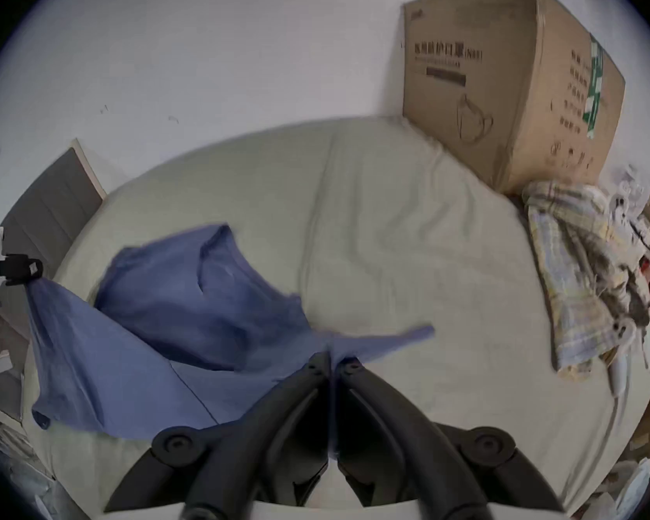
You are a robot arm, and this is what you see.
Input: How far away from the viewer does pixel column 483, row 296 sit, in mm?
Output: 233 mm.
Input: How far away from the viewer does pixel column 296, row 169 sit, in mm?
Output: 472 mm.
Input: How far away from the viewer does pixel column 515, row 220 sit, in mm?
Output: 314 mm.
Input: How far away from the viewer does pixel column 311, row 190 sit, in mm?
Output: 405 mm.
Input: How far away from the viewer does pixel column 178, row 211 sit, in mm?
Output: 432 mm.
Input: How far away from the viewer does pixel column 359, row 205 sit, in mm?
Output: 362 mm.
